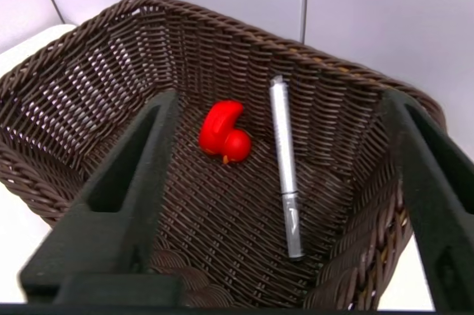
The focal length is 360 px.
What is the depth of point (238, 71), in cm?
32.5
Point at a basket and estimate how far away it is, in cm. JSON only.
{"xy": [53, 97], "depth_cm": 30.8}
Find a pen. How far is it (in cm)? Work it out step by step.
Location: (285, 164)
Edge pixels: (277, 75), (295, 259)
Apparent size = √((295 − 277)² + (259 − 75)²) = 185 px
True size ≈ 14.3 cm
Distance from the camera = focal length × true size / apparent size = 360 × 14.3 / 185 = 27.8 cm
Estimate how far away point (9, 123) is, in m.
0.279
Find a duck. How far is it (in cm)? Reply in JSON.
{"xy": [223, 130], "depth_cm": 30.7}
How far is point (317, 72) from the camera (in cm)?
27.3
